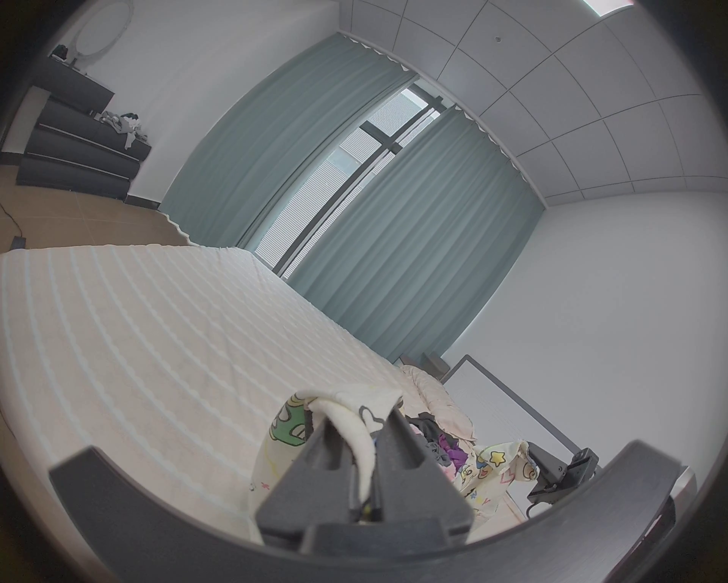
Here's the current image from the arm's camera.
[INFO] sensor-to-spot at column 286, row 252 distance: 1.69 metres.
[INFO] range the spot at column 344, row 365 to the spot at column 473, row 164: 2.17 metres.
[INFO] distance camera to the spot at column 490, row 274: 1.83 metres.
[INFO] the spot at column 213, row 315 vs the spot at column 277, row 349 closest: The spot at column 213, row 315.
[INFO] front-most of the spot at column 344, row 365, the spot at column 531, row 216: The spot at column 344, row 365.
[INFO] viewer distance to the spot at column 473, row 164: 1.63 metres.
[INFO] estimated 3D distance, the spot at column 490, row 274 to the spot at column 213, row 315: 2.24 metres.
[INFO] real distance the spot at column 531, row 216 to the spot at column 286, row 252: 2.70 metres.
